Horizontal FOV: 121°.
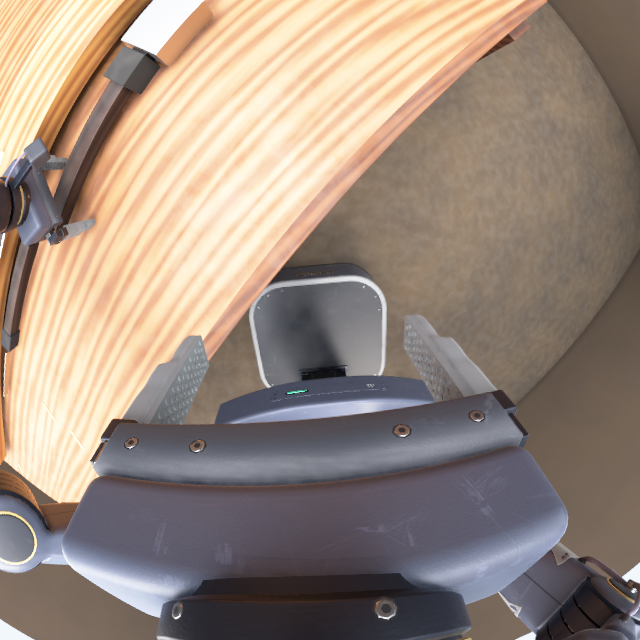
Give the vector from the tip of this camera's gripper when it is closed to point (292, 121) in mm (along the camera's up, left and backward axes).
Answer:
(270, 27, -174)

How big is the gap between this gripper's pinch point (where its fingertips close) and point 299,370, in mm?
964

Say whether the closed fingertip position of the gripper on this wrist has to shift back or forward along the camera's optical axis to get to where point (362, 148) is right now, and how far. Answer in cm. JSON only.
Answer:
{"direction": "forward", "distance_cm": 19.4}

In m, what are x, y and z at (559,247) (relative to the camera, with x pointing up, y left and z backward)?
(0.381, -1.260, -1.221)

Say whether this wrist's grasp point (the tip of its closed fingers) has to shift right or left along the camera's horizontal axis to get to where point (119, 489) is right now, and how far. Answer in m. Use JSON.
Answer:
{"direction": "left", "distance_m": 0.037}

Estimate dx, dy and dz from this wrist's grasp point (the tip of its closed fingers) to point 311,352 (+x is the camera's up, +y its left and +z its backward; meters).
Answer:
(-0.105, 0.022, -0.924)

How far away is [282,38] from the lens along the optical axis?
0.282 meters

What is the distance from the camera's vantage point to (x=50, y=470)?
62.0 cm

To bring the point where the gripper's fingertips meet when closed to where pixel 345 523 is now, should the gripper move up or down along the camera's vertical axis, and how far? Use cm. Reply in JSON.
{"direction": "down", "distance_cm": 2.5}

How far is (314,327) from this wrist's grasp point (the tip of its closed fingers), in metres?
0.884

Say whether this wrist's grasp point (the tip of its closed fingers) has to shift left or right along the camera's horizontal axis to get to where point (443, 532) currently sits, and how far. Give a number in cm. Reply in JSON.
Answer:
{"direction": "right", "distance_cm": 3.1}

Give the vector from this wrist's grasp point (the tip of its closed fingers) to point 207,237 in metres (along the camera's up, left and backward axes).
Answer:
(0.127, 0.148, -0.231)

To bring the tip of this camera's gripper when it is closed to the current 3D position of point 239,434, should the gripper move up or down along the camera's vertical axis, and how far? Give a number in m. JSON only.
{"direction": "down", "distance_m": 0.017}

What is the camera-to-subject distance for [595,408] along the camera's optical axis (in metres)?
1.137

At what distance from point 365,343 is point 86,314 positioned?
880 millimetres

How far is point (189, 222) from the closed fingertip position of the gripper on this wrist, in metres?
0.317

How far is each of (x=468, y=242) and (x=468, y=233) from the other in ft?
0.133

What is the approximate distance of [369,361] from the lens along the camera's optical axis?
111.7cm

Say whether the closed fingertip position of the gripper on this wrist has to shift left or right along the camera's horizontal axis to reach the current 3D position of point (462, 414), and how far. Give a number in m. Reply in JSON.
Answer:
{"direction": "right", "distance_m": 0.046}

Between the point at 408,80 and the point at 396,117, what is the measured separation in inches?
2.50
